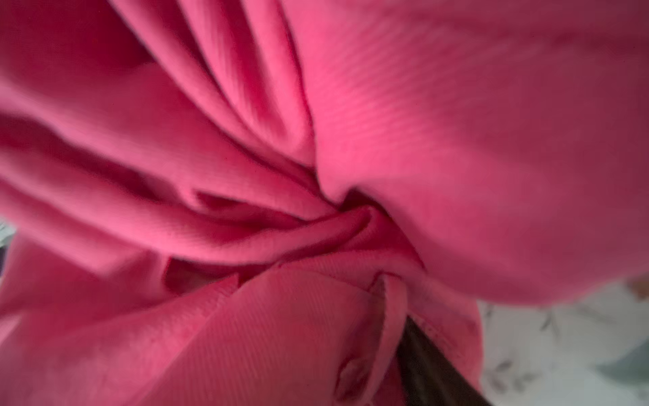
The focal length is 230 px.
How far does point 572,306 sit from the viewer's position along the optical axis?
0.280ft

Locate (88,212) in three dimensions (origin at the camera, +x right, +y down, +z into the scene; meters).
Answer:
(-0.065, 0.004, 0.063)

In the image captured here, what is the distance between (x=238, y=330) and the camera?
0.197 feet

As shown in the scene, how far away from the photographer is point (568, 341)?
8.6 cm

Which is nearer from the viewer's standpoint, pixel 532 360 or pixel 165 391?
pixel 165 391

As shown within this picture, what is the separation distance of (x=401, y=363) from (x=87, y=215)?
0.348 feet

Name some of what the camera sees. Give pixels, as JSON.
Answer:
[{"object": "trousers", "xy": [456, 140]}]

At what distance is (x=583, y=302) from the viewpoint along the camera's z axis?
3.32 inches

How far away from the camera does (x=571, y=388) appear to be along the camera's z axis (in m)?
0.085

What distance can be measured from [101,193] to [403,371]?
104mm

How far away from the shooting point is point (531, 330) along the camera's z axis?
9.0cm

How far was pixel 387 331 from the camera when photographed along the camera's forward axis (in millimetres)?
66

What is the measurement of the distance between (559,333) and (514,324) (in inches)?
0.55

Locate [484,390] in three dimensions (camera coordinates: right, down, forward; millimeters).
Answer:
(68, 75, 95)

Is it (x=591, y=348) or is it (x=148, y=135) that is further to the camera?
(x=591, y=348)

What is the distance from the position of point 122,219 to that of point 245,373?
0.172 ft

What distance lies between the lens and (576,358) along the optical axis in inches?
3.35
